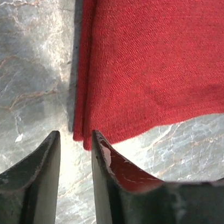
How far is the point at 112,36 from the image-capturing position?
13.6 cm

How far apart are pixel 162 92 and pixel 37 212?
0.142 meters

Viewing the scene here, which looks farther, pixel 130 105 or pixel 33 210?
pixel 130 105

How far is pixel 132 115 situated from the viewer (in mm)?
177

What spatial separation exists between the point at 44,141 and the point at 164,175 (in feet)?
0.622

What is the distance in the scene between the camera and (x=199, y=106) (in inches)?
8.59

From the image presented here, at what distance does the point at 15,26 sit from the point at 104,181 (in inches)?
3.52

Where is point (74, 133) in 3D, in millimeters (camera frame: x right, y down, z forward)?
(-28, 16, 171)

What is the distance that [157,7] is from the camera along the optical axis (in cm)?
14.5

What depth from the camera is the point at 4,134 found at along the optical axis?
5.75 inches

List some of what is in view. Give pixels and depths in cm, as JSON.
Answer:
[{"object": "napkin", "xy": [191, 52], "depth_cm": 18.1}]

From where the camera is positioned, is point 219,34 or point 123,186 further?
point 219,34

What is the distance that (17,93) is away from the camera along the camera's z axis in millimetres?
135

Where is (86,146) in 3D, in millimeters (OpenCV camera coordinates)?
(-20, 26, 178)

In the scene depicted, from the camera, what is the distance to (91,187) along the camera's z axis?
0.222 meters

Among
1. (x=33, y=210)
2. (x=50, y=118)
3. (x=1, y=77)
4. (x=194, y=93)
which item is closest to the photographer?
(x=33, y=210)

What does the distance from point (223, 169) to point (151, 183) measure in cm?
30.6

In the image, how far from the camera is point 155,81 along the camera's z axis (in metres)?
0.177
